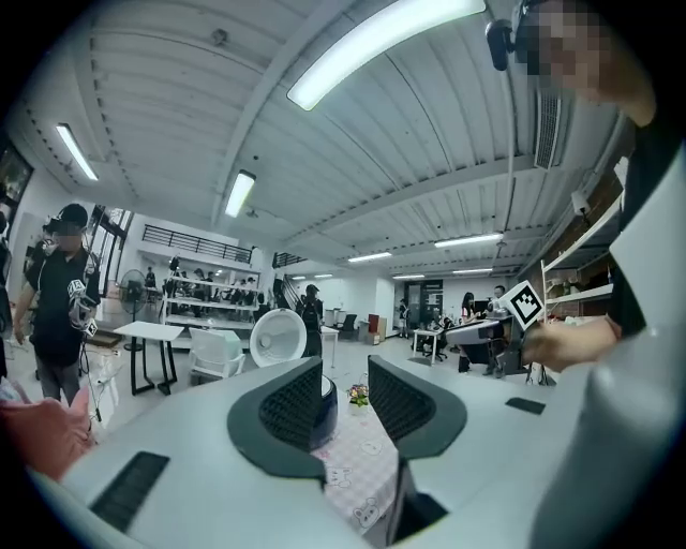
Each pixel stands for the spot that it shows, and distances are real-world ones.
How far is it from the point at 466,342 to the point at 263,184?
2.75 metres

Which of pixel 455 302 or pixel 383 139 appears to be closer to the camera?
pixel 383 139

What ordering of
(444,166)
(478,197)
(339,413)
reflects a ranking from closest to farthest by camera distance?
(339,413) < (444,166) < (478,197)

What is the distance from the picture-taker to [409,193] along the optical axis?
195.3cm

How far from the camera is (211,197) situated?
226.4 cm

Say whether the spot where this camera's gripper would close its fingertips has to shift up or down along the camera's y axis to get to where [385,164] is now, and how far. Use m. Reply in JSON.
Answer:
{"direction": "up", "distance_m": 1.382}

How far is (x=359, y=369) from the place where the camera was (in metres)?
3.07

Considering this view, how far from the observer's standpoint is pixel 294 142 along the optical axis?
1.40 meters

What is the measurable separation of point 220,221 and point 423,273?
19.943 ft

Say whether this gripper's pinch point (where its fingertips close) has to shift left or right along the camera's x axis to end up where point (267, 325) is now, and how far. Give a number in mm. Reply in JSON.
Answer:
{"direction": "left", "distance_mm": 305}

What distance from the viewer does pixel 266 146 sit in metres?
1.42

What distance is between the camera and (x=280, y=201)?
2.51 meters

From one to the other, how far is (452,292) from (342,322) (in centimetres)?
401.0

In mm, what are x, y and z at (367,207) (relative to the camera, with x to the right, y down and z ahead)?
(392, -1099, 2423)

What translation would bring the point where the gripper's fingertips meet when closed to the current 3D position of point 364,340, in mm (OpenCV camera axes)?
(774, 2118, 5237)

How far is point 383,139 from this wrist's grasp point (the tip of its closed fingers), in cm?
192.6

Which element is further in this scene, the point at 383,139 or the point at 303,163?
the point at 303,163

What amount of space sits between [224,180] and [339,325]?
5.00 metres

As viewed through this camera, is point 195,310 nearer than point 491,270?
Yes

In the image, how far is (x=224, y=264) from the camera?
299.3 centimetres

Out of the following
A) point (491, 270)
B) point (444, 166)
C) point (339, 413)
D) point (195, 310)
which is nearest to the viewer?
point (339, 413)

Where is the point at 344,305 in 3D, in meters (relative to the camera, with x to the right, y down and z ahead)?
(0.084, 0.965, 5.584)

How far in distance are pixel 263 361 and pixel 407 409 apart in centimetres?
65.9

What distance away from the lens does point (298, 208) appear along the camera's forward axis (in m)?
2.74

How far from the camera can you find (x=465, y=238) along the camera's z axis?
2.48 metres

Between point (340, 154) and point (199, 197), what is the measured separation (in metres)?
2.63

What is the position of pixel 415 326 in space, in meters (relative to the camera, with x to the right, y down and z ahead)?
(2.545, 1.715, 5.259)
